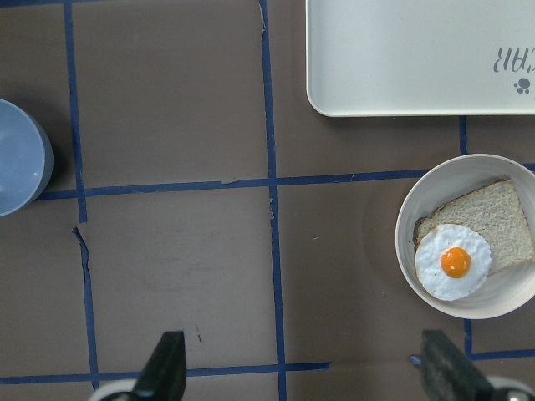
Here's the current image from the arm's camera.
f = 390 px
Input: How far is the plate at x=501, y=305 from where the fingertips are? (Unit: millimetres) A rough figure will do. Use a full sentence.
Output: The gap between the jaw tips and the plate at x=501, y=305 is about 423 mm.
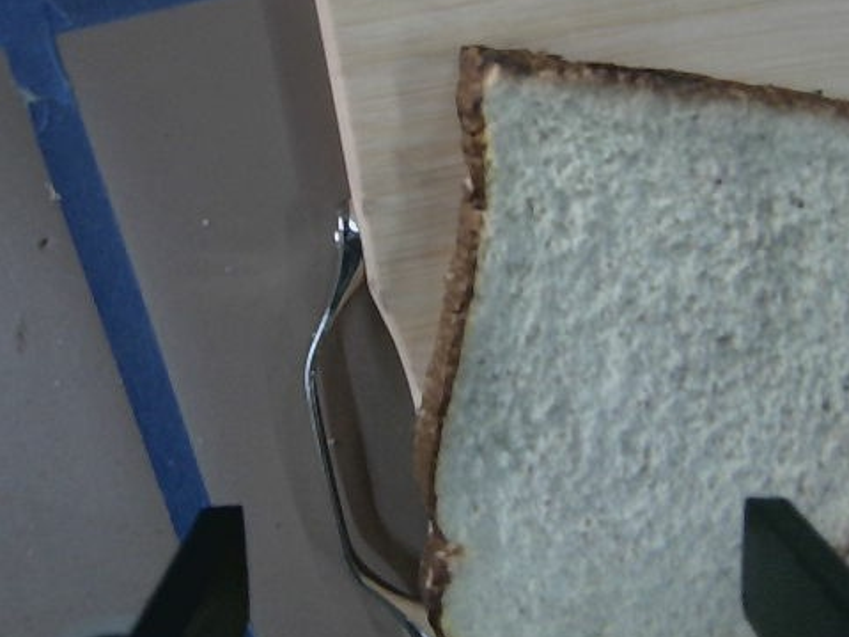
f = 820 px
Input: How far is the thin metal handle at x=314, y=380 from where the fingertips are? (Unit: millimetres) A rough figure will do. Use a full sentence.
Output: The gap between the jaw tips and the thin metal handle at x=314, y=380 is about 53 mm.
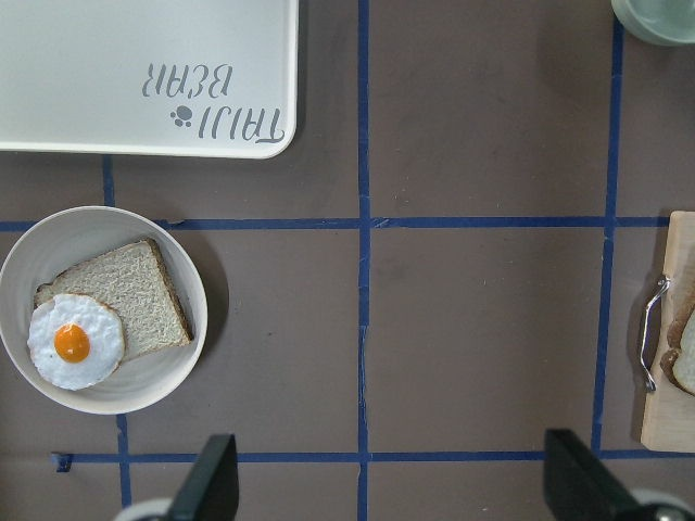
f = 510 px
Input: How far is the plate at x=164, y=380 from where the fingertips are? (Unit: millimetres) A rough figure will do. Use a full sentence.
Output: The gap between the jaw tips and the plate at x=164, y=380 is about 390 mm.
